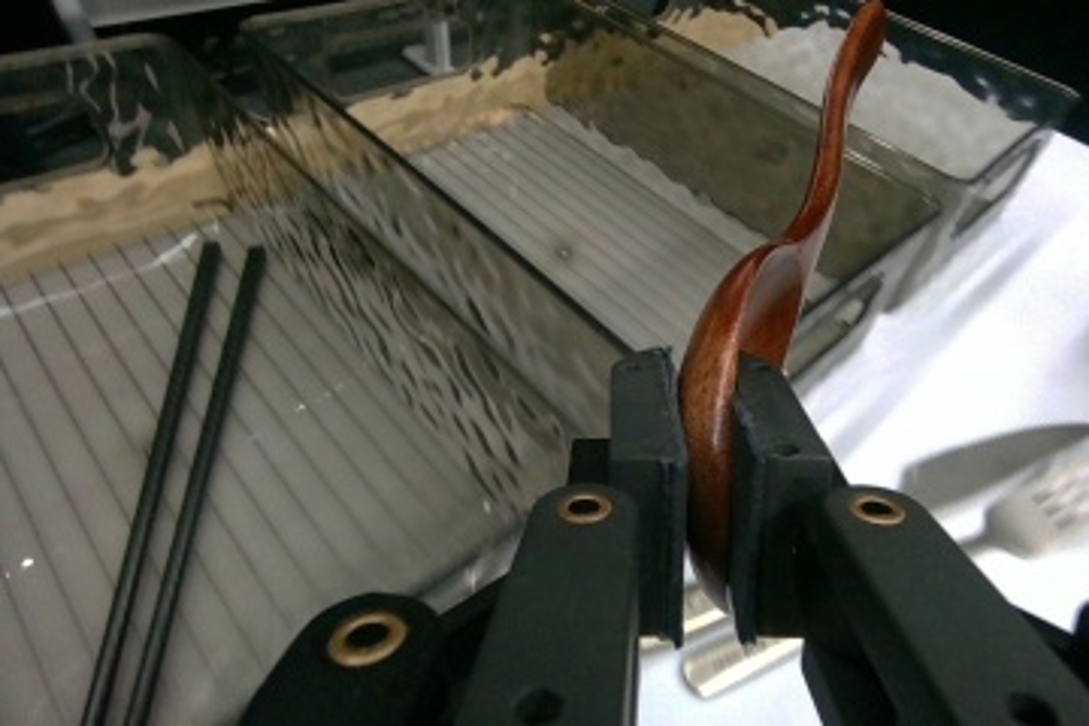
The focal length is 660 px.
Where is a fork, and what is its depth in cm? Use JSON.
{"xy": [1075, 488], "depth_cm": 26.7}
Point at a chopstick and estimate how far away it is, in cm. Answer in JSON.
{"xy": [210, 255], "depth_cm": 28.1}
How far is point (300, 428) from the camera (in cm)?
23.3
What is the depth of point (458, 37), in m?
0.349
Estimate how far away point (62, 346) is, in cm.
24.2
